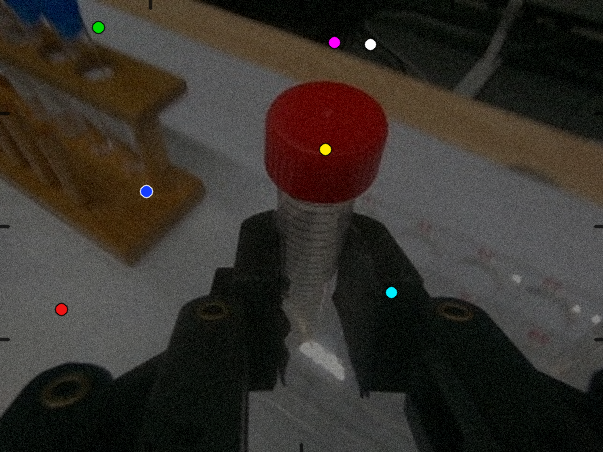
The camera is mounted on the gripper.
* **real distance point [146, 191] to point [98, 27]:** 10.3 inches
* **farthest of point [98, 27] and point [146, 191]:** point [98, 27]
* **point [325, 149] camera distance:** 2.4 inches
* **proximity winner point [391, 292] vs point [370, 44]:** point [391, 292]
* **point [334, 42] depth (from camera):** 63.7 inches
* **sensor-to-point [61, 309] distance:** 8.2 inches
